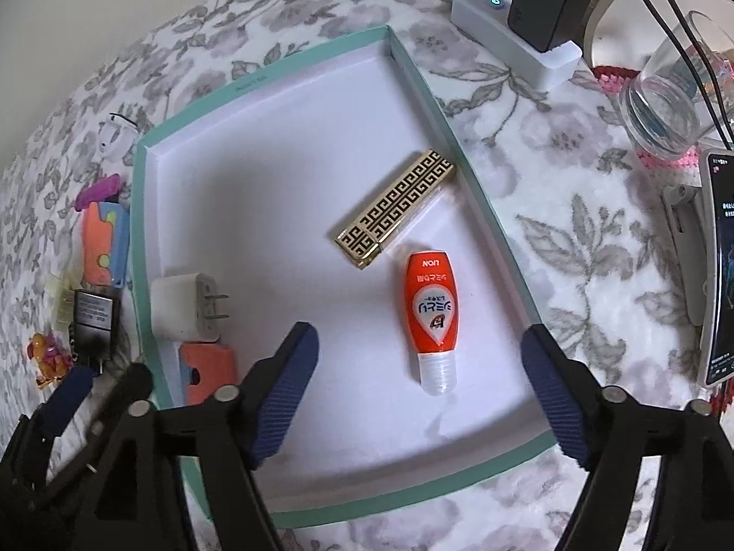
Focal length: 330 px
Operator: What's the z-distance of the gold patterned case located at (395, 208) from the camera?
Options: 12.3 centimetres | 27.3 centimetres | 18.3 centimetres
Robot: 18.3 centimetres
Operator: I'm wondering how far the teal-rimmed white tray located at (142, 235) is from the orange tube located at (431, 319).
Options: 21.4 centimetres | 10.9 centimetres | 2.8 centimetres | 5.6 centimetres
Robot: 21.4 centimetres
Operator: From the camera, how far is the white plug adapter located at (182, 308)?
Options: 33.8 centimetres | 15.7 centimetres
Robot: 15.7 centimetres
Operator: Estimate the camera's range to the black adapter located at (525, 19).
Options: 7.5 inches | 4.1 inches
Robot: 7.5 inches
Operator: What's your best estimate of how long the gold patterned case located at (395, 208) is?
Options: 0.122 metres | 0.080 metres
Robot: 0.080 metres
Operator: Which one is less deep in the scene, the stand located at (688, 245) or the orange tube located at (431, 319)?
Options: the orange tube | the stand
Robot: the orange tube
